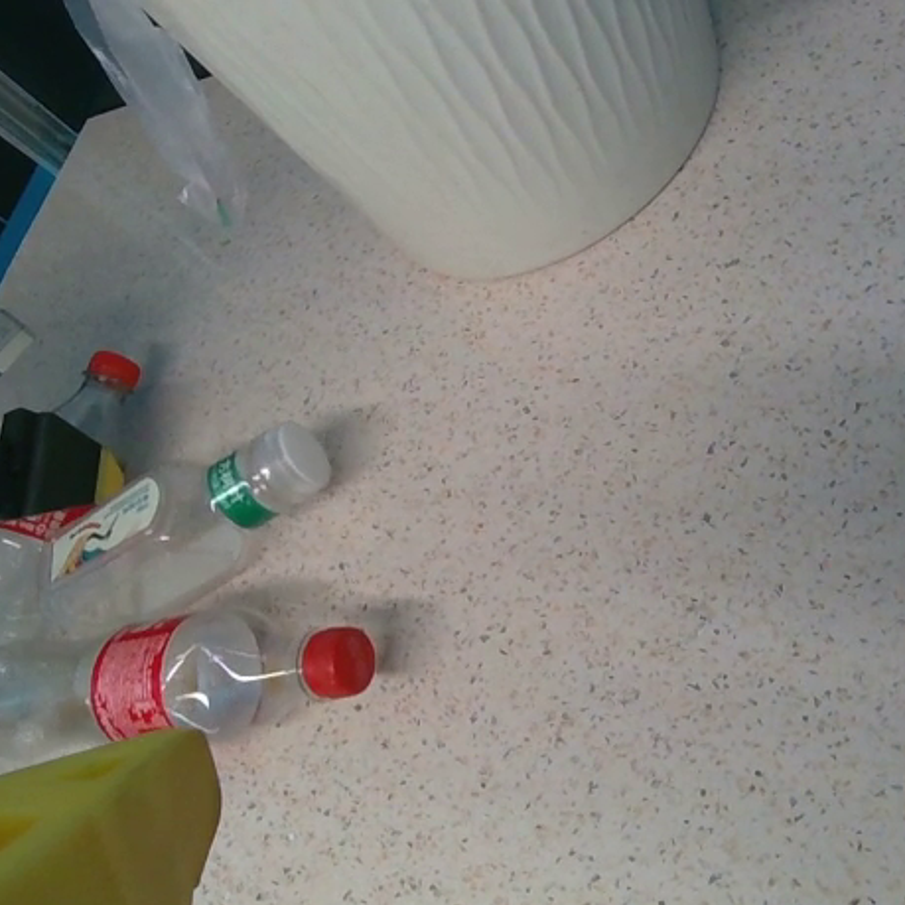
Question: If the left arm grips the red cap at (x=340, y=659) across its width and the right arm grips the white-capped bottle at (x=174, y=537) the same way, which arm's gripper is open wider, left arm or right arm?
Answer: right arm

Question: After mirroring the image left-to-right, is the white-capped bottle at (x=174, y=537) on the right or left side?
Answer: right

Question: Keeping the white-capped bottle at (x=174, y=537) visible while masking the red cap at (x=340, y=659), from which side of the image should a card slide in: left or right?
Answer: right

